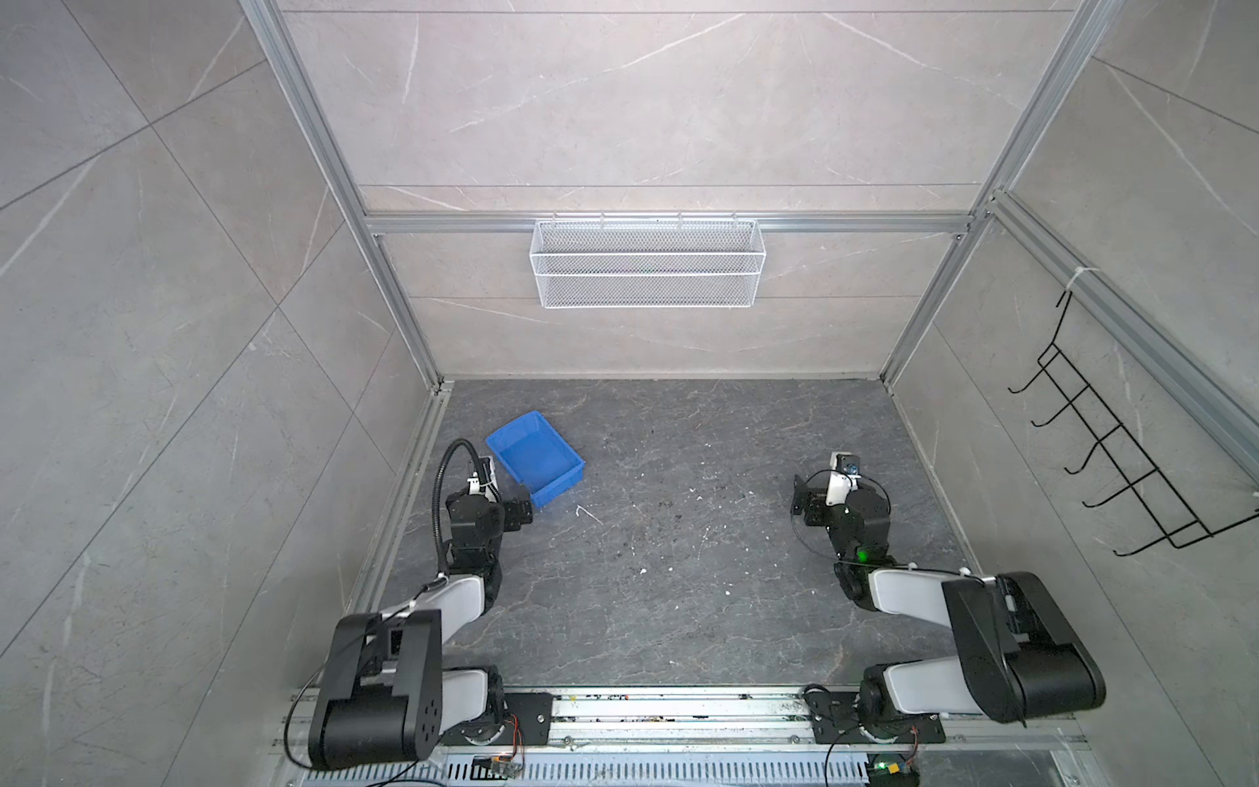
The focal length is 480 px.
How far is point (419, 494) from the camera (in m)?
1.019
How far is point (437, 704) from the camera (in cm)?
46.2
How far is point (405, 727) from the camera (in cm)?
41.3
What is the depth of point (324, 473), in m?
0.851
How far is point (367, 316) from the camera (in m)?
0.979
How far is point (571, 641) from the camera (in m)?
0.828
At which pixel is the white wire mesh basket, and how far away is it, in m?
(731, 272), 0.901 m
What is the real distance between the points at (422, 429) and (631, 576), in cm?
65.8
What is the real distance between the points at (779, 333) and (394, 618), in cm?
99.6
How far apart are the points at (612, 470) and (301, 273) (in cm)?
66.8
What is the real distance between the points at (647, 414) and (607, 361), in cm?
19.0
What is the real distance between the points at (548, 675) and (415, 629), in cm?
41.5
